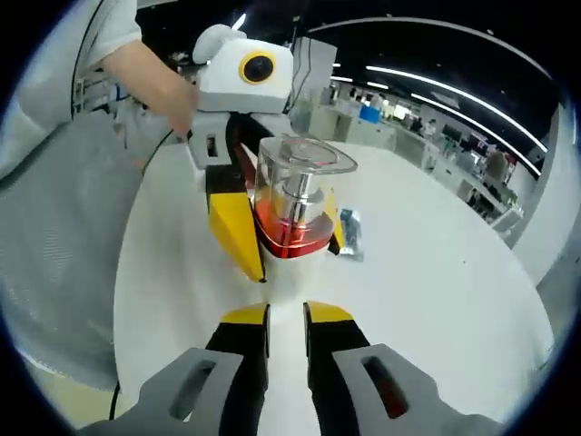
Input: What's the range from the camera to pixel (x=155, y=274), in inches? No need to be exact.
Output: 7 inches
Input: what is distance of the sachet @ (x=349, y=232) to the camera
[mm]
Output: 301 millimeters
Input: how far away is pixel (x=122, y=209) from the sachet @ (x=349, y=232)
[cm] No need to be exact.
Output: 42 centimeters
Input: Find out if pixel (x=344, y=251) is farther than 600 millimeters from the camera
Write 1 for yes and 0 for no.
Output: 0
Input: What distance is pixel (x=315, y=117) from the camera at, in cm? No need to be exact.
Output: 345 centimeters
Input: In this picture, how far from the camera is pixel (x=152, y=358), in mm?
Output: 111 millimeters
